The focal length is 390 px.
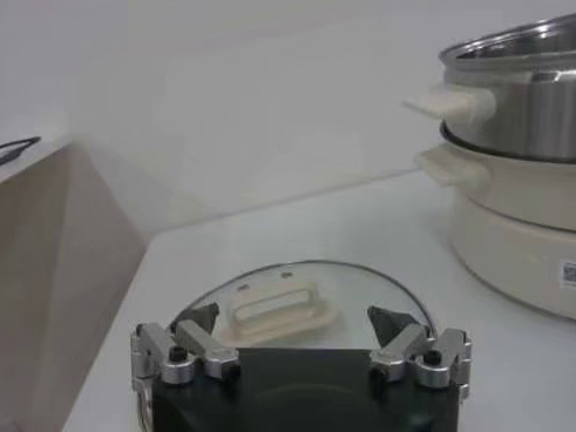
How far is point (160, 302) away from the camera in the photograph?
0.481 meters

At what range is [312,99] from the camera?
2.046 feet

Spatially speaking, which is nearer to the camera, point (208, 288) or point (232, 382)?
point (232, 382)

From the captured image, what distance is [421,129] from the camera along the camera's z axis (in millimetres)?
660

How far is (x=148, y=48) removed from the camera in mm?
572

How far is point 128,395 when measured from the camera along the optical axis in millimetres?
354

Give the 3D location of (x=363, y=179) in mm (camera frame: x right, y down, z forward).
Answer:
(132, -65, 686)

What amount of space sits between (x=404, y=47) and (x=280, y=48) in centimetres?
19.3

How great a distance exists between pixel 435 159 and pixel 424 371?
272 millimetres

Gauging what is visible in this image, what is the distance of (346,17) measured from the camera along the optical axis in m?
0.580

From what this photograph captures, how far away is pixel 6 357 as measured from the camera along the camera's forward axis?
0.772m

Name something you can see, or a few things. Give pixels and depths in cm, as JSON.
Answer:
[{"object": "cover", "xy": [290, 303], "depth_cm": 35.6}]

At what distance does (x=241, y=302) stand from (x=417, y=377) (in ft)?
0.732

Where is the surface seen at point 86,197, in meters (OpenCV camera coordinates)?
(-0.348, -0.031, 0.656)

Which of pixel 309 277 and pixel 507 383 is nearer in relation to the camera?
pixel 507 383

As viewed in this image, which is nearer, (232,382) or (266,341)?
(232,382)

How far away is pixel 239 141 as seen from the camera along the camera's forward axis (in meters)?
0.641

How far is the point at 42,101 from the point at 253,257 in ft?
1.351
